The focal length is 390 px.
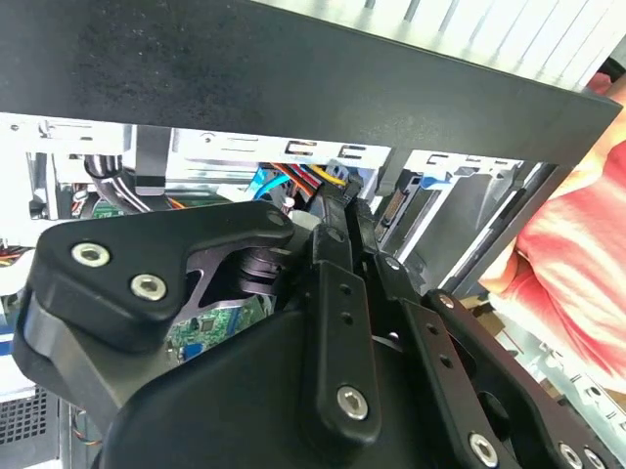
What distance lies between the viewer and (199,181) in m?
0.33

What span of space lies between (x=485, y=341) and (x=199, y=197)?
27.2 cm

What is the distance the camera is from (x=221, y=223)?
102 mm

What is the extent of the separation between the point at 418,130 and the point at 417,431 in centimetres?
10.8

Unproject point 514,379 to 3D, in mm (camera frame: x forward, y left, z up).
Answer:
(97, -51, -37)

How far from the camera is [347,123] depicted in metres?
0.13

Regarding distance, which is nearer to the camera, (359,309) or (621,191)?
(359,309)

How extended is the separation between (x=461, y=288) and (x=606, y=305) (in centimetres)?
46.5

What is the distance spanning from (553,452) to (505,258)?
52.6 centimetres

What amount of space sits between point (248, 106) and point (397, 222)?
0.13m

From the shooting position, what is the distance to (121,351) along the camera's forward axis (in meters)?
0.07

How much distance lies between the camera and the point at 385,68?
0.12m

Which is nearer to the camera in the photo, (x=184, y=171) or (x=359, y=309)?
(x=359, y=309)

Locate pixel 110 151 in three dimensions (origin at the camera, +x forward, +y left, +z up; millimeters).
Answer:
(109, 57, 23)

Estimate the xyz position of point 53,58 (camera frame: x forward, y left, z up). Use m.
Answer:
(0.084, 0.057, 0.038)

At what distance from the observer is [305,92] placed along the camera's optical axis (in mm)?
117

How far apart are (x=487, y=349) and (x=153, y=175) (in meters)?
0.11

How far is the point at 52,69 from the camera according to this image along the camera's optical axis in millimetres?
86

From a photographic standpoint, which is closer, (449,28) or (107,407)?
(107,407)

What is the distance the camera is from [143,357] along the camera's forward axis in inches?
2.80

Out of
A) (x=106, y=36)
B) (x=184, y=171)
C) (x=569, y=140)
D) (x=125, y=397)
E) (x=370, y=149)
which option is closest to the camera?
(x=125, y=397)

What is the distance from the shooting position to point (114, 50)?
8.8 centimetres

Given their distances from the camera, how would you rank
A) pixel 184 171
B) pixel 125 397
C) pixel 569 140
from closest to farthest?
pixel 125 397 → pixel 569 140 → pixel 184 171
